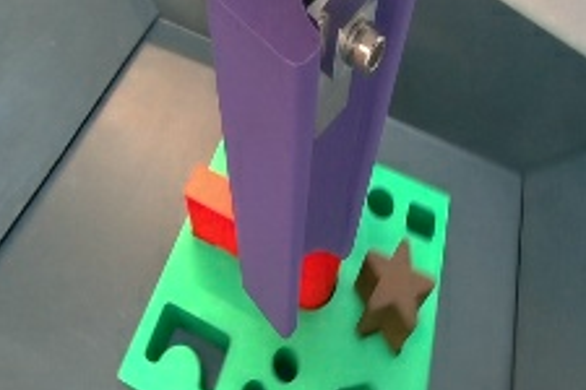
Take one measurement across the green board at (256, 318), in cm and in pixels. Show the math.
Actual span ~ 23.9 cm
Endpoints: (149, 305), (434, 340)
Span in the image = sqrt((434 - 149)**2 + (340 - 305)**2) = 287 px
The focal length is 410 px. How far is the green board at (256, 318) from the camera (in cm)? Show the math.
Distance from the camera = focal length * actual span / span in the image = 410 * 23.9 / 287 = 34.1 cm
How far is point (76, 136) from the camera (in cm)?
47.6
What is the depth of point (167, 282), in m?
0.351
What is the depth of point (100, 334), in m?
0.379
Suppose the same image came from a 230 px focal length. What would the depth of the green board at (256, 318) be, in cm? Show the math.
Distance from the camera = focal length * actual span / span in the image = 230 * 23.9 / 287 = 19.2 cm
